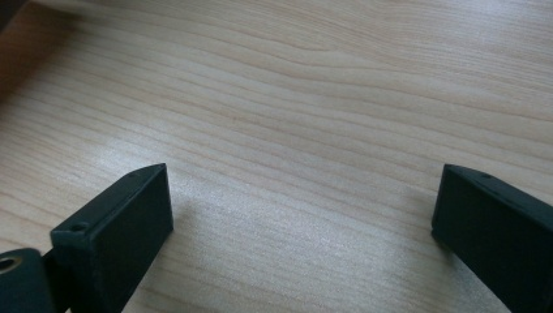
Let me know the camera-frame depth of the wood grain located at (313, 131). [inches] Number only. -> 4.6
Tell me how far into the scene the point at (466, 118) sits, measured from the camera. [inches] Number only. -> 4.7
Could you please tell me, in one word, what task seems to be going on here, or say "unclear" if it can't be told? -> Unclear
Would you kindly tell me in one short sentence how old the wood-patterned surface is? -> I'm sorry, but I can't tell its age from the photo.
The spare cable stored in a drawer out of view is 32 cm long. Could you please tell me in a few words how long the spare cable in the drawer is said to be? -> It is 32 cm long.
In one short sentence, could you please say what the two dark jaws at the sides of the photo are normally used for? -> They are normally used for gripping and holding objects.
